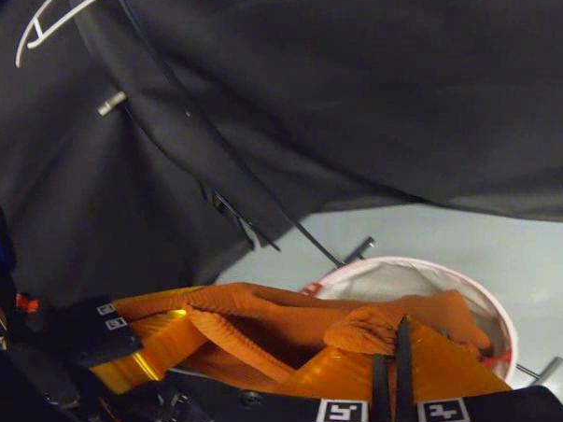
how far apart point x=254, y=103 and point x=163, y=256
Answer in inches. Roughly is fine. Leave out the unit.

39

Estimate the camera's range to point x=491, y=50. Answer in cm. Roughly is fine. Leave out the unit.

41

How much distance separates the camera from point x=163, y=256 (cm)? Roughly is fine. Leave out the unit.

142

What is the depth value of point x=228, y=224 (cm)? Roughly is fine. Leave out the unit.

136

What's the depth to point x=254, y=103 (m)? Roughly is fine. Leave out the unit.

0.80

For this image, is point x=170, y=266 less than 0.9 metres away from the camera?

No

